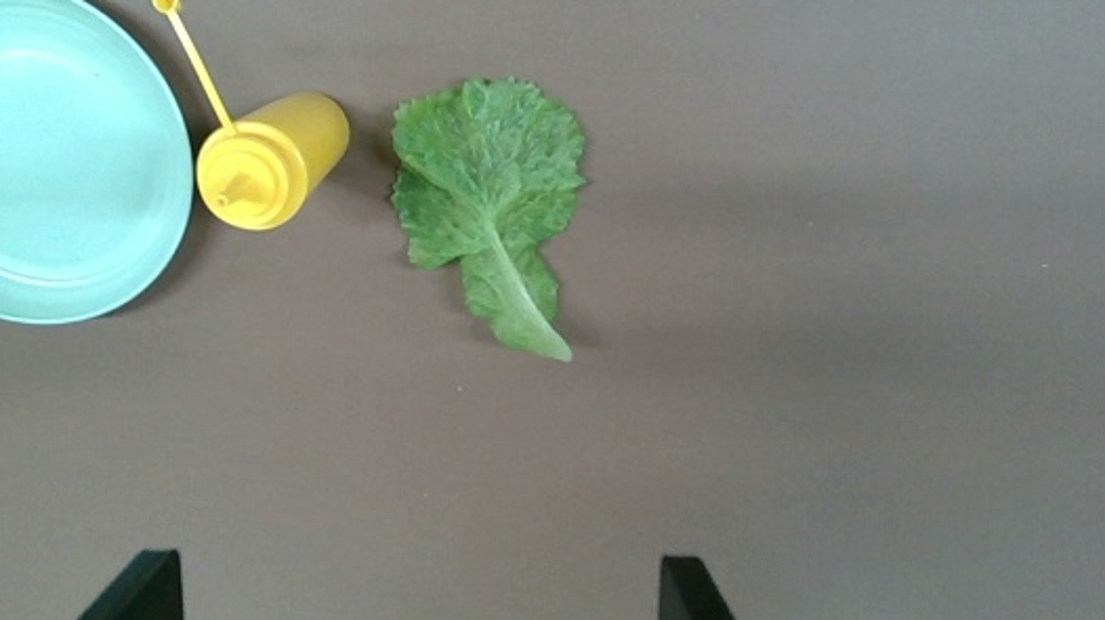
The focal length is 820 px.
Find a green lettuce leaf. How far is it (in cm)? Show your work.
Location: (488, 150)
Edges: (488, 80), (488, 320)
Span in pixels = 320 - 80 = 240 px
Physical span ≈ 14.1 cm
Distance from the camera = focal length × physical span / span in pixels = 820 × 14.1 / 240 = 48.2 cm
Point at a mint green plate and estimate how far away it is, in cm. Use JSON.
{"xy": [11, 137], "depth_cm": 47.4}
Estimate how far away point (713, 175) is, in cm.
49.2
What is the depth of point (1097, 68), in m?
0.475
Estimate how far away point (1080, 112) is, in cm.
48.3
